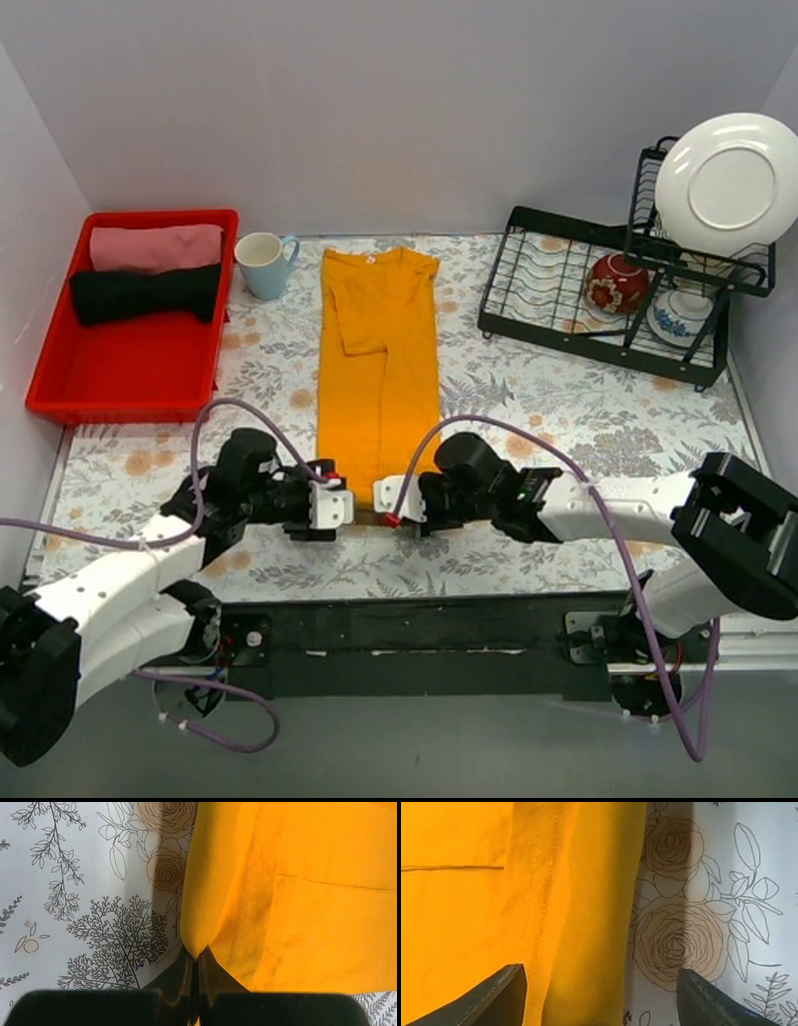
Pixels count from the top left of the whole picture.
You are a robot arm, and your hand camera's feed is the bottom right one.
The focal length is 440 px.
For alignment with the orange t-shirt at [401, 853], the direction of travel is left.
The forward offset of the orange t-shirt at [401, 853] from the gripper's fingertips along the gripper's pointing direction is 99 mm.
